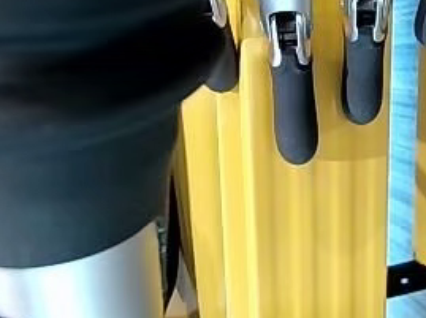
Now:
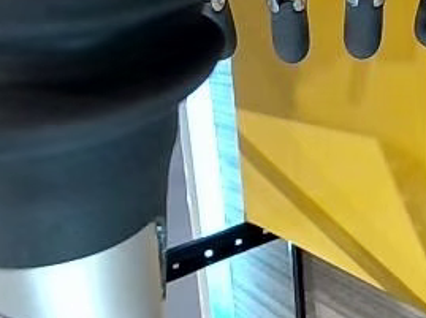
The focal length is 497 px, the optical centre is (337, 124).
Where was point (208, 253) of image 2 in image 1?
hidden
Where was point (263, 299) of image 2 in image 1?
out of view
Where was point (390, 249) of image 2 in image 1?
out of view
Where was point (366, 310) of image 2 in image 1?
out of view
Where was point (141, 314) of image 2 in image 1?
on the gripper
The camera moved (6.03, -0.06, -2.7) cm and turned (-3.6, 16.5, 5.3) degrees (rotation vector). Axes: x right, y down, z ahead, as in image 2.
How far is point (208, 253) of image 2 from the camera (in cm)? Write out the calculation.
Same point in image 1: hidden, so can't triangulate
Depth ≈ 73.4 cm
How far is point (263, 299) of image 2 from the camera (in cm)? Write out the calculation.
Same point in image 1: out of view, so can't triangulate
Depth ≈ 115.1 cm
